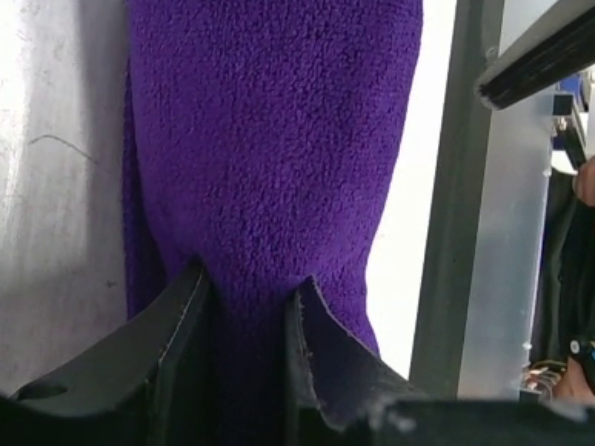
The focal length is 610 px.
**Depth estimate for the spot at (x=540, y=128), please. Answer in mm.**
The spot at (x=540, y=128) sits about 776 mm away.

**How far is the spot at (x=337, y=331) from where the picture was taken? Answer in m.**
About 0.100 m.

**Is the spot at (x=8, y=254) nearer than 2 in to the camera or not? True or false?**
false

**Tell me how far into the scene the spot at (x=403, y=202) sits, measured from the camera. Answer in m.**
0.351 m from the camera.

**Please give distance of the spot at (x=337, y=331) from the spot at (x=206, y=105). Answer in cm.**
Around 5.3 cm, point to point.

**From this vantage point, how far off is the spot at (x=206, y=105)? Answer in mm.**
Approximately 121 mm.

